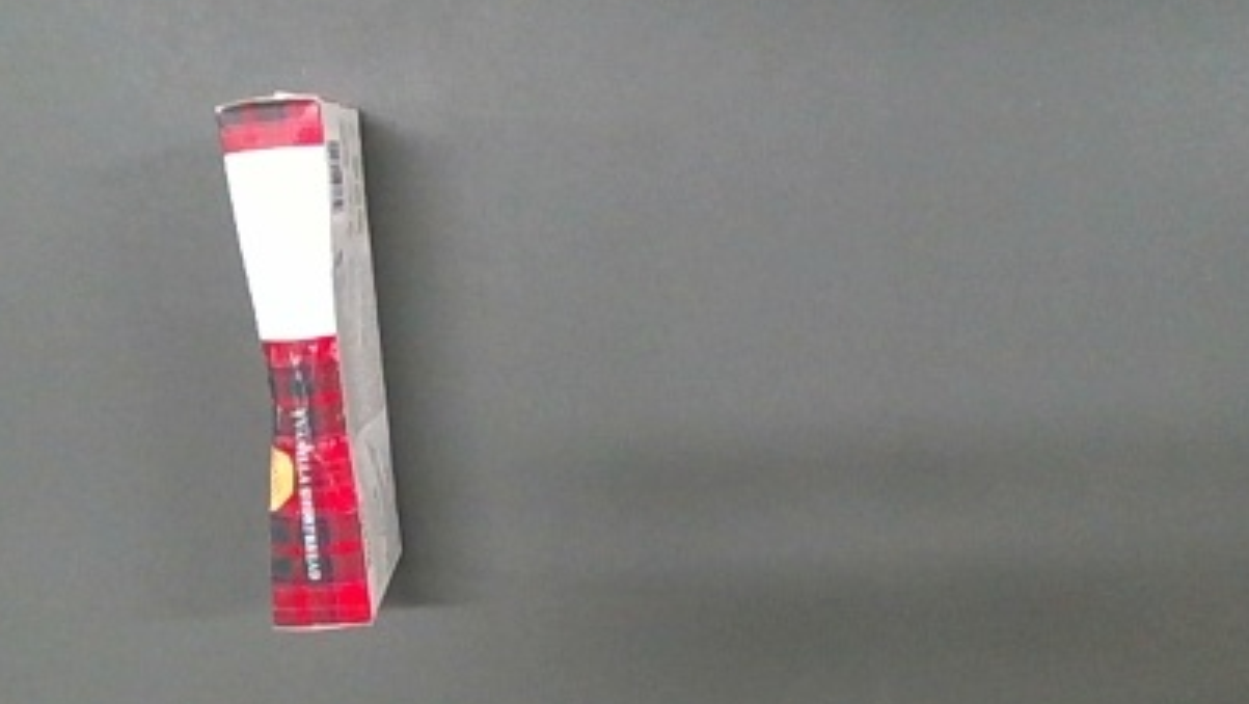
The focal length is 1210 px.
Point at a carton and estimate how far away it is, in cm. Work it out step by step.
Pixel: (313, 366)
Endpoints: (285, 93), (345, 629)
Apparent size = √((345 − 285)² + (629 − 93)²) = 539 px
Actual size ≈ 21.6 cm
Distance from the camera = focal length × actual size / apparent size = 1210 × 21.6 / 539 = 48.5 cm
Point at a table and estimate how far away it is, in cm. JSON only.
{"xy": [948, 70], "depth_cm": 50.8}
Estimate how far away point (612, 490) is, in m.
0.546
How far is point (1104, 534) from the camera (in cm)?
55.1
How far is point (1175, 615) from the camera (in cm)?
55.9
